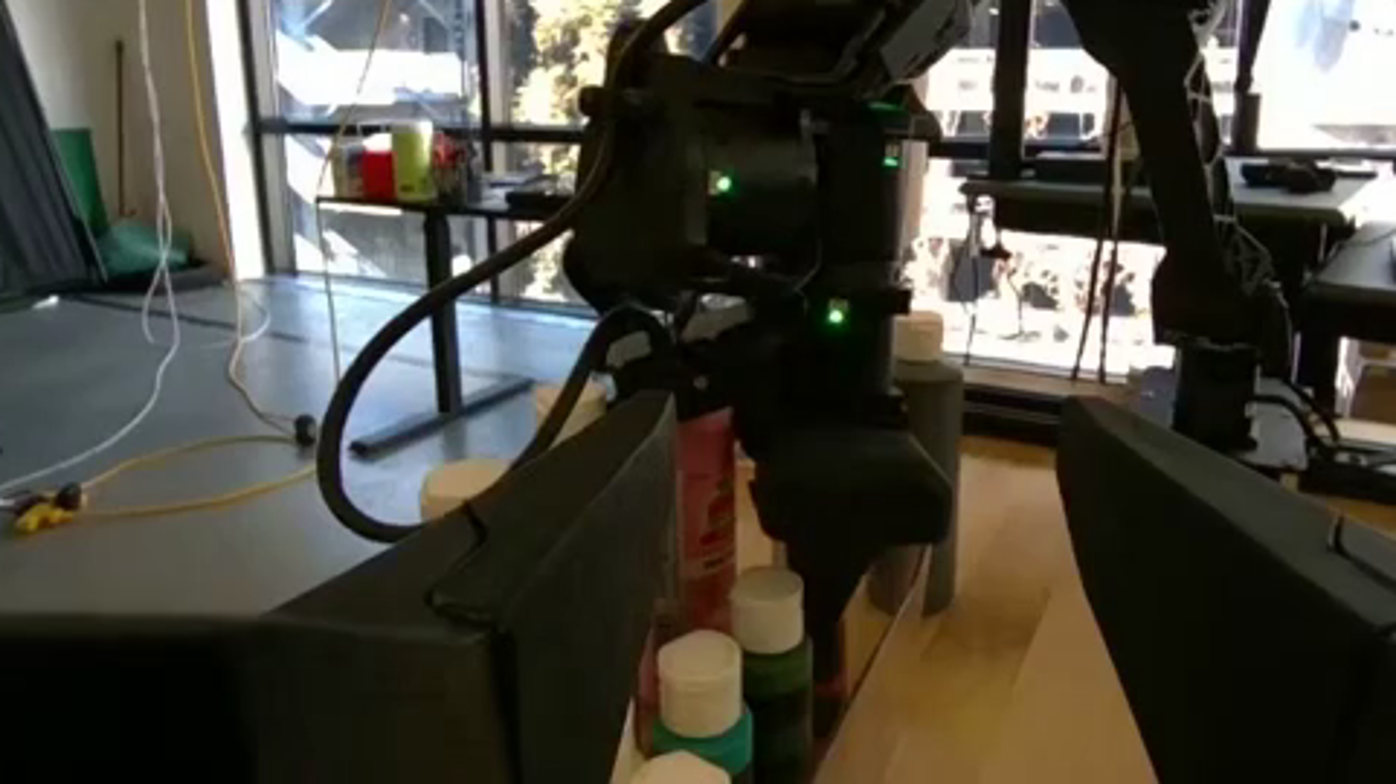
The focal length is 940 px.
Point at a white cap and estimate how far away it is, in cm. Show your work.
Position in the image: (764, 593)
Endpoints: (767, 567), (767, 654)
Span in the image = 654 - 567 = 87 px
Real span ~ 3.0 cm
Distance from the camera = focal length * real span / span in the image = 940 * 3.0 / 87 = 32.4 cm
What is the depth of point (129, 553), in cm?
223.2
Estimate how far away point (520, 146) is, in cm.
405.5
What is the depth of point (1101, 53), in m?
0.554
